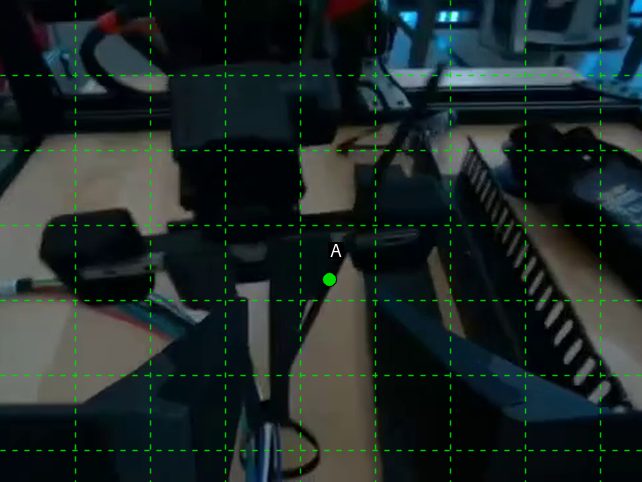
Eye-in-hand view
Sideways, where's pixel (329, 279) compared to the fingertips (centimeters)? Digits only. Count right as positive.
+1.7

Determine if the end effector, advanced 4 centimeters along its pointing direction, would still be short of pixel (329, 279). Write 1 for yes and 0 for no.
1

